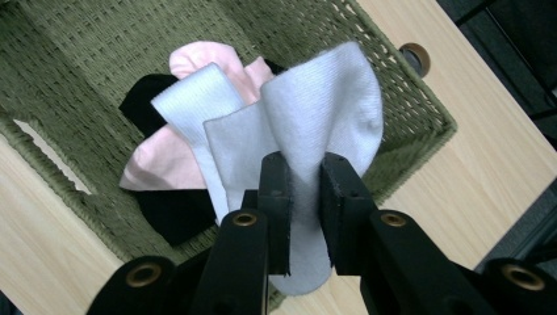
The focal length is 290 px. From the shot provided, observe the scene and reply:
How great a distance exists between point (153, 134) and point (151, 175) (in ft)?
0.130

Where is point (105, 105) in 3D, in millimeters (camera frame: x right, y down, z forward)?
(-184, -55, 303)

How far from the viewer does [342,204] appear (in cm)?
7.6

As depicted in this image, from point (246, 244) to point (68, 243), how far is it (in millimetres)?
321

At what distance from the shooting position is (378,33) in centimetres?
23.1

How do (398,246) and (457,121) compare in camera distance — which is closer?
(398,246)

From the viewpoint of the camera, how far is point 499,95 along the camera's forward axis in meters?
0.385

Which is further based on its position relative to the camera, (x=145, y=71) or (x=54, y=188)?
(x=145, y=71)

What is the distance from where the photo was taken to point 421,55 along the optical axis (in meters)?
0.372

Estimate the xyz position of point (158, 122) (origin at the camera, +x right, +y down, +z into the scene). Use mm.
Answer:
(-125, -36, 297)

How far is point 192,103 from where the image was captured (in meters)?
0.266

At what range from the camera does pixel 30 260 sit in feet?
0.945

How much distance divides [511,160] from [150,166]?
1.474 feet

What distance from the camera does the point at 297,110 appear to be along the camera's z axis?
9.1 centimetres

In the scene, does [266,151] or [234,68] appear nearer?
[266,151]

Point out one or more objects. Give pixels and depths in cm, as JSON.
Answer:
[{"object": "white sock", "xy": [322, 112], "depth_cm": 9.2}, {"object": "pink sock", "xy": [163, 160], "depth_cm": 27.8}, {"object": "black sock", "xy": [167, 213], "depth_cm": 29.2}]

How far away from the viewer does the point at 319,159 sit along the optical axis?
99mm

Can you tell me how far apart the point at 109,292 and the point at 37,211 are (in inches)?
12.78
